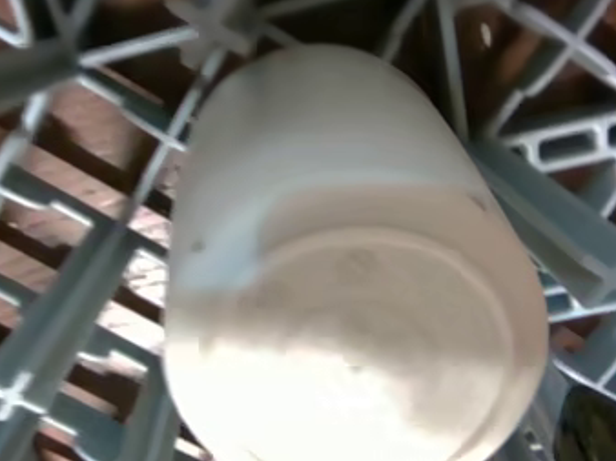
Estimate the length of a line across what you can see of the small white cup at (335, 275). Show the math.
True span ≈ 5.5 cm
Edge pixels: (169, 266), (541, 288)
Span in pixels = √((541 - 169)² + (288 - 266)²) = 373 px
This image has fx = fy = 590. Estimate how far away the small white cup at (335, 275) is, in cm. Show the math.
Depth = focal length · true span / span in pixels = 590 · 5.5 / 373 = 8.7 cm
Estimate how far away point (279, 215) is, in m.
0.08
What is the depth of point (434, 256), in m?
0.08
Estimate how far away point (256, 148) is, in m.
0.10
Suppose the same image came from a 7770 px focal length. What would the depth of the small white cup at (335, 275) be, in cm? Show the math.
Depth = focal length · true span / span in pixels = 7770 · 5.5 / 373 = 114.6 cm
